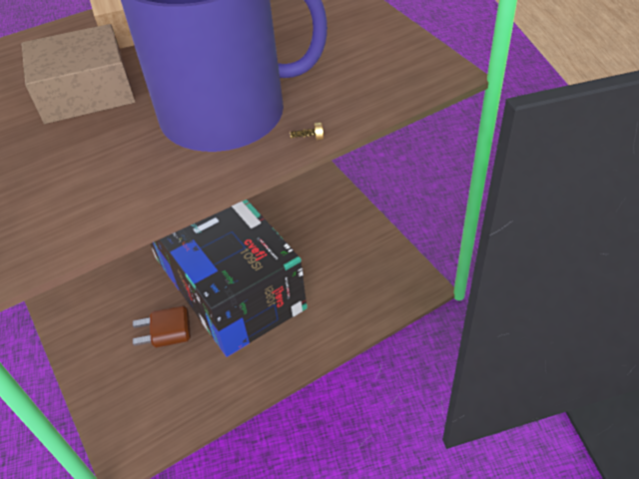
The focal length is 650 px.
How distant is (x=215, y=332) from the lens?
64.5 centimetres

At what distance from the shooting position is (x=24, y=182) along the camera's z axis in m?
0.44

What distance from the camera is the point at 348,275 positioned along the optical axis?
718 millimetres

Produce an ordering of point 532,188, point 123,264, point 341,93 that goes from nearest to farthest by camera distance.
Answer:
point 532,188
point 341,93
point 123,264

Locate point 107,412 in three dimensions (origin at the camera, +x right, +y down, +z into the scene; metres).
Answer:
(-0.200, 0.164, 0.629)

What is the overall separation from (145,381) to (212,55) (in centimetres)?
36.9

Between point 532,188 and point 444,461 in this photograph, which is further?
point 444,461

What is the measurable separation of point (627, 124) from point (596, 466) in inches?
15.81

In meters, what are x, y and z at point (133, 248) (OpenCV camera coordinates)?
(-0.113, 0.006, 0.404)

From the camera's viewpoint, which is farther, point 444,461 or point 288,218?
point 288,218

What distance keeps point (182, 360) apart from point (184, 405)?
0.164ft

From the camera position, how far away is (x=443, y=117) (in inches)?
35.36

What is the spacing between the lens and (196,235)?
657mm

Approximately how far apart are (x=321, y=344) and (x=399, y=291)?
10.5cm

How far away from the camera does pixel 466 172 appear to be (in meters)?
0.82

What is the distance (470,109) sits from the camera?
35.69 inches

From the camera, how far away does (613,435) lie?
0.57 metres
